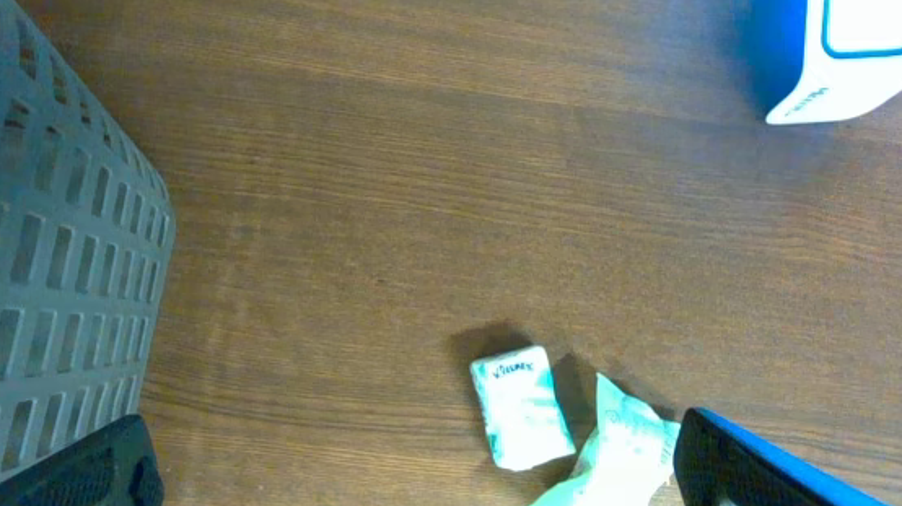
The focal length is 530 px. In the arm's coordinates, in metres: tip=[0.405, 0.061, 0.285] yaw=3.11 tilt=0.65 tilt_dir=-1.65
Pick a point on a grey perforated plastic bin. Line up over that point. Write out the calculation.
Grey perforated plastic bin: at (35, 218)
Spot straight below the gripper: (400, 378)
Error right in the picture ≈ -0.152 m
Error up in the picture ≈ 0.067 m
Picture right, in the arm's axes = (cos(yaw), sin(yaw)) = (cos(3.11), sin(3.11)) = (-1.000, 0.032)
Picture up, in the arm's axes = (-sin(yaw), cos(yaw)) = (-0.032, -1.000)
Move = error right × picture right + error up × picture up = -0.152 × (-1.000, 0.032) + 0.067 × (-0.032, -1.000) = (0.150, -0.072) m
Target = tip + move = (0.405, 0.061) + (0.150, -0.072) = (0.555, -0.011) m
Distance to move = √(0.150² + (-0.072)²) = 0.166 m
Lined up already (within 0.02 m)? 0.166 ≥ 0.02, so no
